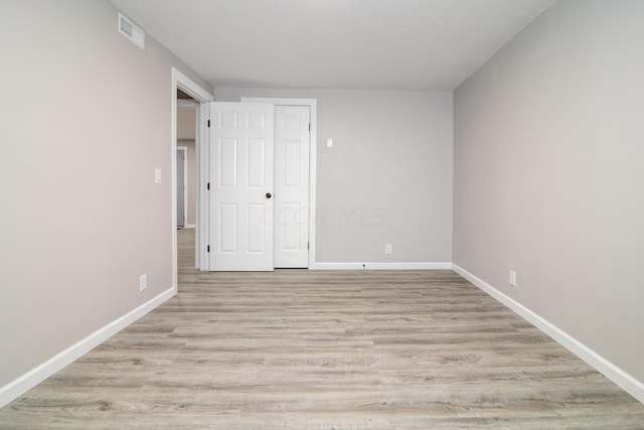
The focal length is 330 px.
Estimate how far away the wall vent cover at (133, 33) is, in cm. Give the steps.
Edge pixels: (119, 13), (143, 48)
Actual size ≈ 34.2 cm
Size in pixels = √((143 - 119)² + (48 - 13)²) = 42 px
Depth = focal length × actual size / size in pixels = 330 × 34.2 / 42 = 268.7 cm
